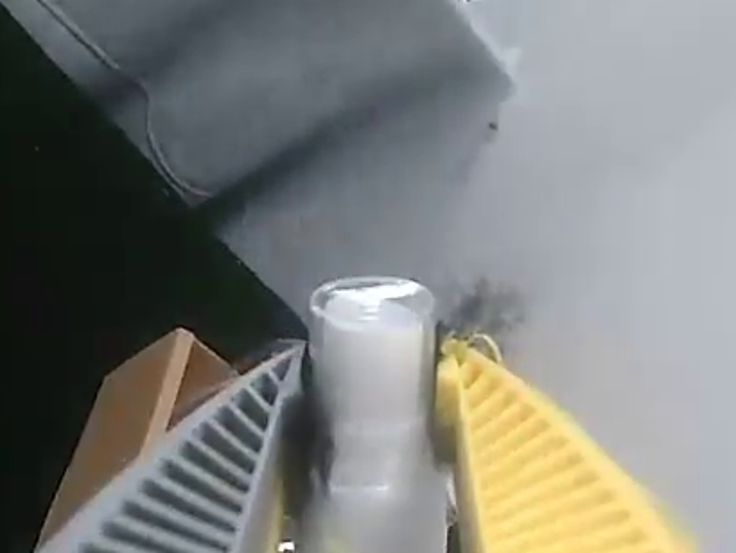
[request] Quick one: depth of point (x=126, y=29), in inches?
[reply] ~23.1 inches
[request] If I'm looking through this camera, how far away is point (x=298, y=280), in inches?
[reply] ~27.1 inches
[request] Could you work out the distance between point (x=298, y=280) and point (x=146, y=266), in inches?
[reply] ~9.2 inches
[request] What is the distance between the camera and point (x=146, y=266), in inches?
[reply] ~18.2 inches
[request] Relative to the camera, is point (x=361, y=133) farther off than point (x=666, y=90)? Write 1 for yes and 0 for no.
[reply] 0
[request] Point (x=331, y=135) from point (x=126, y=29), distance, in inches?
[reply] ~6.5 inches
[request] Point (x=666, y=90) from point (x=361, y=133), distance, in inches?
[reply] ~34.1 inches
